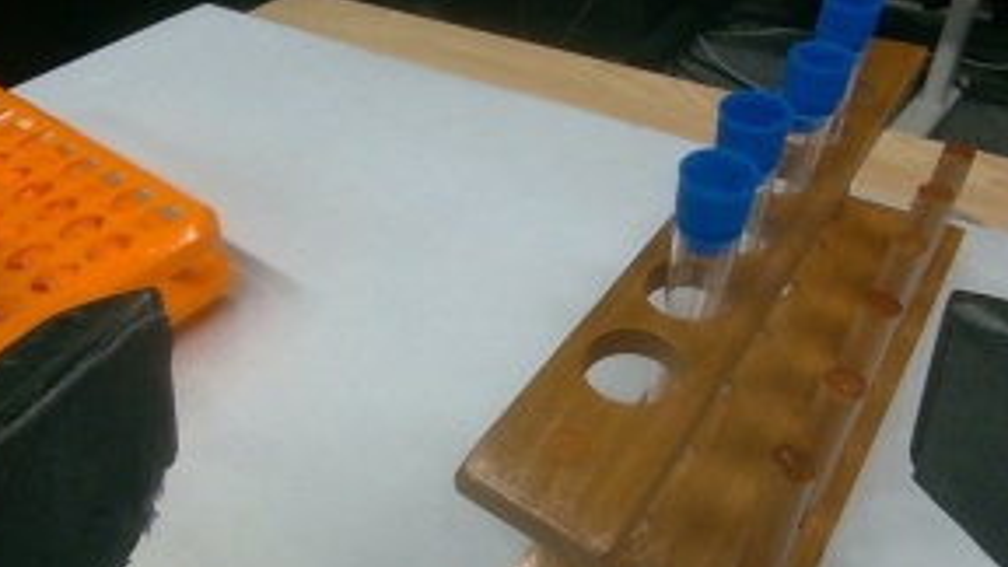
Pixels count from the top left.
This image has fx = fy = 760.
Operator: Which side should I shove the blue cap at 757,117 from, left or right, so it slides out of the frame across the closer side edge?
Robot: Left
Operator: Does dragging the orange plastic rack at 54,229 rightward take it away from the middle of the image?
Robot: No
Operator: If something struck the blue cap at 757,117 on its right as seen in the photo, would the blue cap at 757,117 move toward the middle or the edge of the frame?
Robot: The middle
